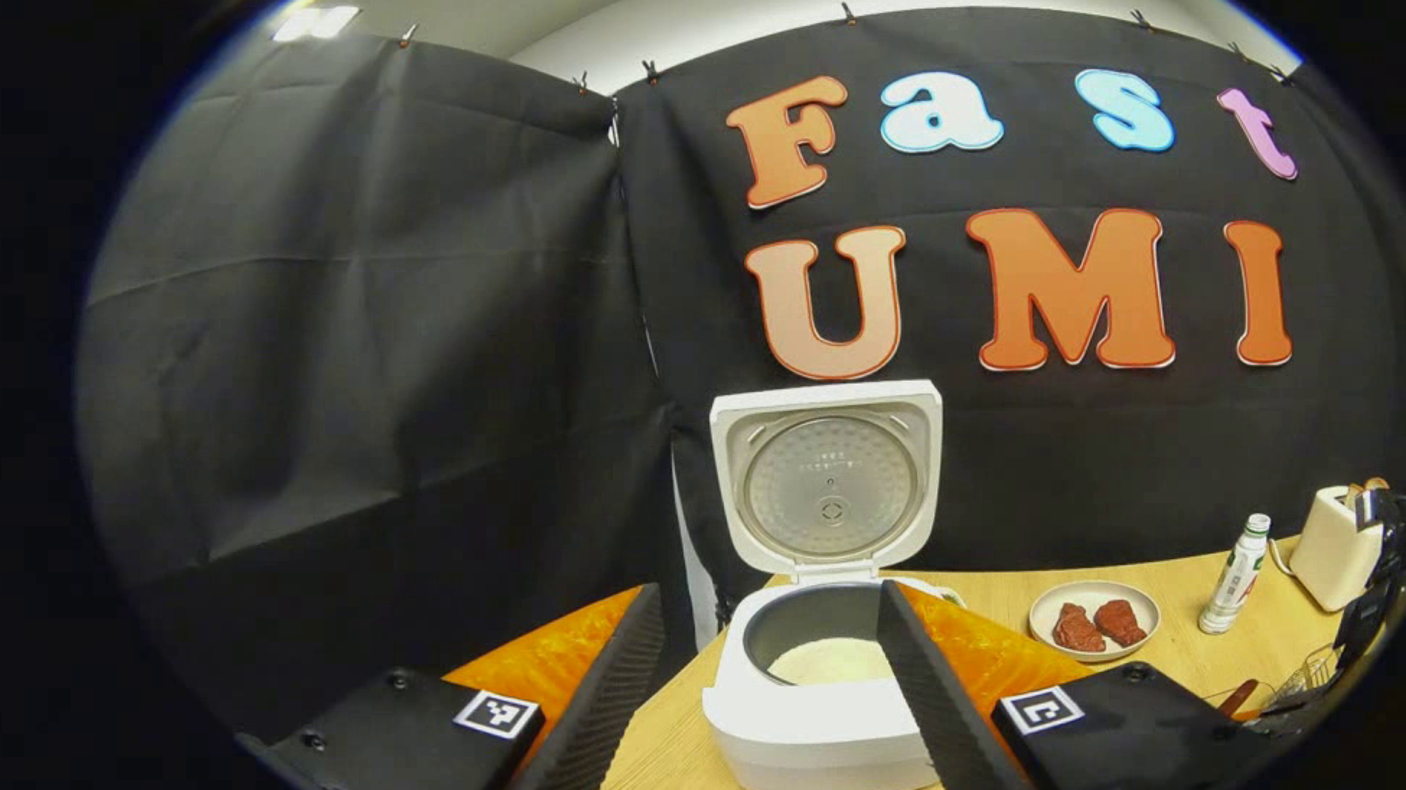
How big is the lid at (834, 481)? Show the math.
True span ≈ 23.1 cm
Edge pixels: (721, 489), (936, 475)
Span in pixels = √((936 - 721)² + (489 - 475)²) = 215 px
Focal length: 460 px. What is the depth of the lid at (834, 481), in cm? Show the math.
Distance = focal length × true span / span in pixels = 460 × 23.1 / 215 = 49.4 cm
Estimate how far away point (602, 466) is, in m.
0.903
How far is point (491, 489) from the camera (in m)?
0.654
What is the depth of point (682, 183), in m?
1.013
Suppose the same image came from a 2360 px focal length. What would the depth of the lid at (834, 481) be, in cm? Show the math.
Distance = focal length × true span / span in pixels = 2360 × 23.1 / 215 = 253.6 cm
